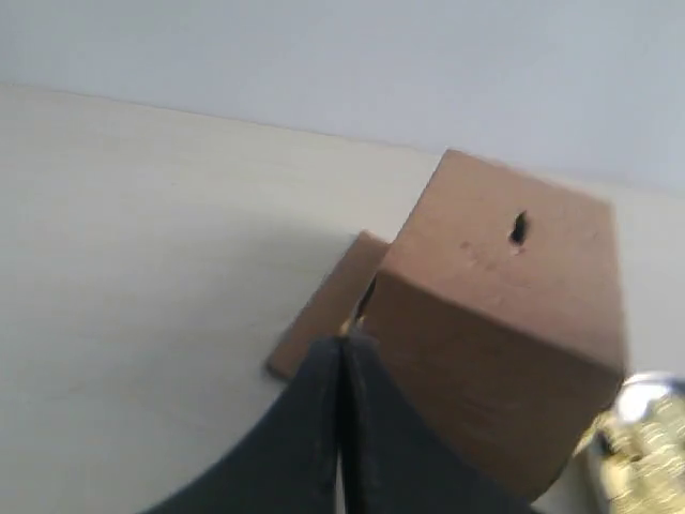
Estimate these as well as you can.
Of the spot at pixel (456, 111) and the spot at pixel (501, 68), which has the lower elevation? The spot at pixel (456, 111).
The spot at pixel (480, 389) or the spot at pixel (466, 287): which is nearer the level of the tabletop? The spot at pixel (480, 389).
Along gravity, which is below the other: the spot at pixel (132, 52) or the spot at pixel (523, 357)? The spot at pixel (132, 52).
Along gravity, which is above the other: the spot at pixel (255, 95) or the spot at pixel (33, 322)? The spot at pixel (255, 95).
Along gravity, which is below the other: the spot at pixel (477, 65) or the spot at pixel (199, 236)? The spot at pixel (199, 236).
